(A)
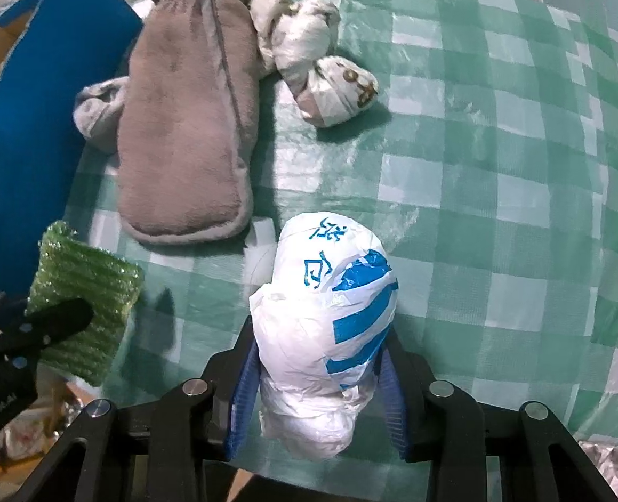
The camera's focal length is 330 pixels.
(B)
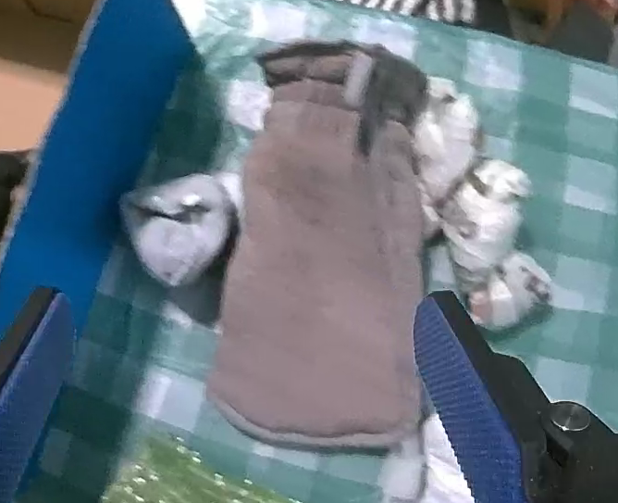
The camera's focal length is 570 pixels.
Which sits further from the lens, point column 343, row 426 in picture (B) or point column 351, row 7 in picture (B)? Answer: Point column 351, row 7 in picture (B)
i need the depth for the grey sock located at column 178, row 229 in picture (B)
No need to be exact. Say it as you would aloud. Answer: Twenty-eight centimetres
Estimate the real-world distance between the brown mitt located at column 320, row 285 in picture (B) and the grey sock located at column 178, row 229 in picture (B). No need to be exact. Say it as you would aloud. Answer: Eight centimetres
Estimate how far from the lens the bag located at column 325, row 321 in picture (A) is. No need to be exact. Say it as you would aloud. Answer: Nine centimetres
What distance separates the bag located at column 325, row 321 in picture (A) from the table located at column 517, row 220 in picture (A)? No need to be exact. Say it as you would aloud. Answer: Fourteen centimetres
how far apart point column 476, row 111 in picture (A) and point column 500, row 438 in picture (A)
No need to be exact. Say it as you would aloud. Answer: Eighteen centimetres
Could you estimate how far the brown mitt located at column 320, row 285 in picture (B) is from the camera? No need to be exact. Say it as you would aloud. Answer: Twenty-eight centimetres
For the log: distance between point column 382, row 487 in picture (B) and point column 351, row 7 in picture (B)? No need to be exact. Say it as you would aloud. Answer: Twenty-nine centimetres
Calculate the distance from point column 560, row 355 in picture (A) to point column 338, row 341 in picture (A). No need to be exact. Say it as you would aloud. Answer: Sixteen centimetres
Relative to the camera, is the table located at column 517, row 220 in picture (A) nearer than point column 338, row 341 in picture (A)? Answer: No
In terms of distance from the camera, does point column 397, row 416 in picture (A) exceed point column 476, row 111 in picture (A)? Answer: No
